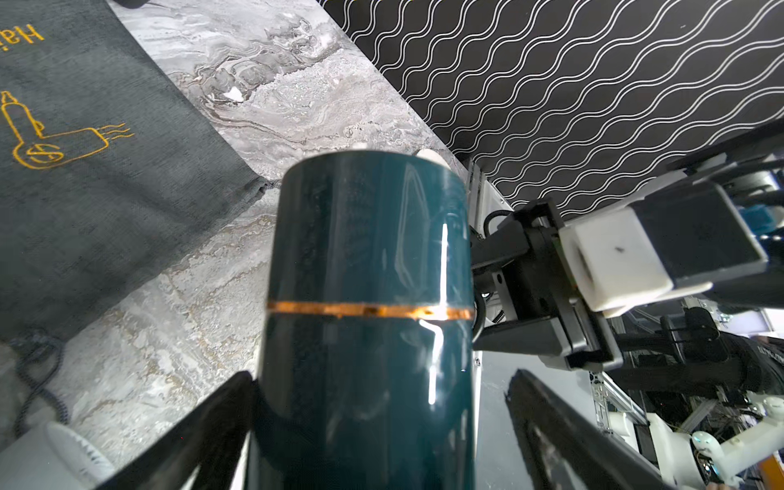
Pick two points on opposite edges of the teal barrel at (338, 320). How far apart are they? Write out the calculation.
Physical span ~ 6.0 cm
Edge pixels: (266, 320), (472, 320)
Span in the image = 472 - 266 = 206 px
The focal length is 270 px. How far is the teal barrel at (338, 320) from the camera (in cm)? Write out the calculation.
Depth = focal length * physical span / span in the image = 270 * 6.0 / 206 = 7.9 cm
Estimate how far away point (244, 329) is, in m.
0.248
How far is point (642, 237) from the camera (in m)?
0.124
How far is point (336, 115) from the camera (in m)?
0.420
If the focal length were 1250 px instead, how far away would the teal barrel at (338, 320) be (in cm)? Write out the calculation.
Depth = focal length * physical span / span in the image = 1250 * 6.0 / 206 = 36.4 cm
